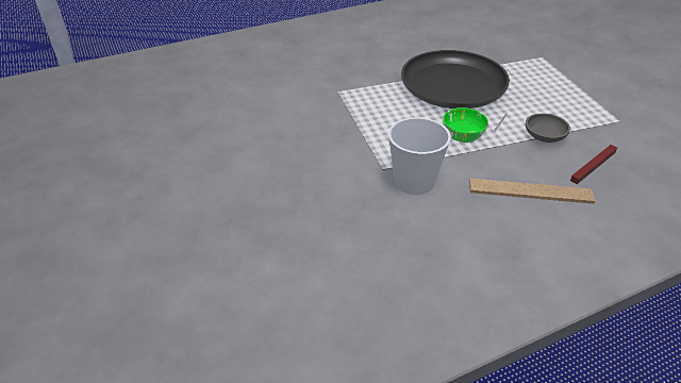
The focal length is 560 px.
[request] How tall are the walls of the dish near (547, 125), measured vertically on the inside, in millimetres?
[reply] 13 mm
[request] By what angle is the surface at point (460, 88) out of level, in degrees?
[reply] 0 deg
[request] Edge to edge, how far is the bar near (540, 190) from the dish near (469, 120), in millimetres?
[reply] 77 mm
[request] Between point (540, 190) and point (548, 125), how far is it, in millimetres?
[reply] 157 mm
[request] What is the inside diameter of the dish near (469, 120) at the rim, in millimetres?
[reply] 62 mm
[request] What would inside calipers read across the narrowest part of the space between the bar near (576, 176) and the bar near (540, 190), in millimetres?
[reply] 13 mm
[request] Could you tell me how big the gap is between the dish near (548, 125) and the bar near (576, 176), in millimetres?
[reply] 50 mm
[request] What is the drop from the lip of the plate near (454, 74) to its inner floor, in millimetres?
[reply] 17 mm
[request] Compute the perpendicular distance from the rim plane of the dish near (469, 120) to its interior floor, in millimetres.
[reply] 19 mm
